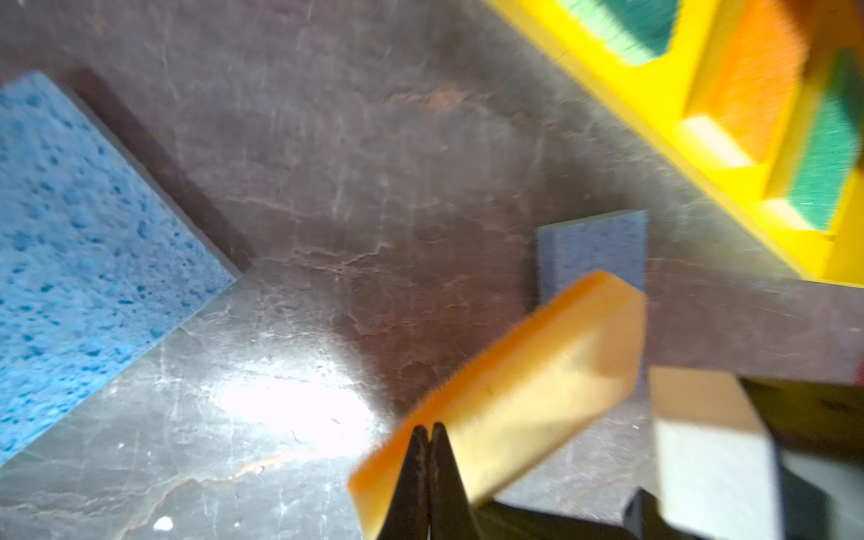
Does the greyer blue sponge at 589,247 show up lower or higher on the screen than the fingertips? higher
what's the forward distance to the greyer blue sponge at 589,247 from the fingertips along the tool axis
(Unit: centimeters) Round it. 10 cm
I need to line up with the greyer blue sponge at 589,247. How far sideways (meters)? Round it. right by 0.10 m
